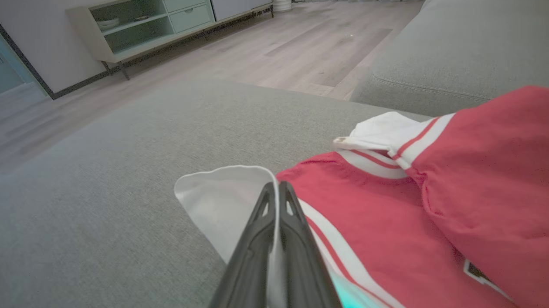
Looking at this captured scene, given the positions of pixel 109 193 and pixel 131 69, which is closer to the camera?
pixel 109 193

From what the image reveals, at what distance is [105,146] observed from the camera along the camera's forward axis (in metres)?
0.297

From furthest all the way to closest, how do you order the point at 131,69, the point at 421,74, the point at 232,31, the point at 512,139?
the point at 232,31
the point at 131,69
the point at 421,74
the point at 512,139

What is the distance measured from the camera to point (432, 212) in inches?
5.22

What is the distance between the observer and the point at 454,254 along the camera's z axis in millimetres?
124

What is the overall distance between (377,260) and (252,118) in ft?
0.737

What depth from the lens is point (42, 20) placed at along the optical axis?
143.4 centimetres

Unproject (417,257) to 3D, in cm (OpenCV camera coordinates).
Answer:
(8.8, 6.4, 12.5)

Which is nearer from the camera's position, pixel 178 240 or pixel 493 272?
pixel 493 272

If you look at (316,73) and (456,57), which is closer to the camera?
(456,57)

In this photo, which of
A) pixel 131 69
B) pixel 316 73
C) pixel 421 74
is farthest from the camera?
pixel 131 69

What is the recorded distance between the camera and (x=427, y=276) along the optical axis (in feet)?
0.383

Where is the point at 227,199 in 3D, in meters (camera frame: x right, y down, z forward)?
(-0.028, 0.027, 0.126)

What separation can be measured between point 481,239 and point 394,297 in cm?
5.7

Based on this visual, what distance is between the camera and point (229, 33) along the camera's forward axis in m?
2.424

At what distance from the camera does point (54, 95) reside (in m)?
1.594

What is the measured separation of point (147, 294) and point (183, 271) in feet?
0.091

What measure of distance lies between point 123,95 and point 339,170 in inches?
68.56

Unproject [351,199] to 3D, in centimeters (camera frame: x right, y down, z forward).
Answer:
(6.0, 3.5, 16.5)

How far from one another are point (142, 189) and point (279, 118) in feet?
0.598

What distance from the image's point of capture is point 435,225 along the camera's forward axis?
0.453 feet

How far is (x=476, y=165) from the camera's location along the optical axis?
13.4 centimetres

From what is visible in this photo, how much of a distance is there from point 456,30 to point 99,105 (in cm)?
183.9
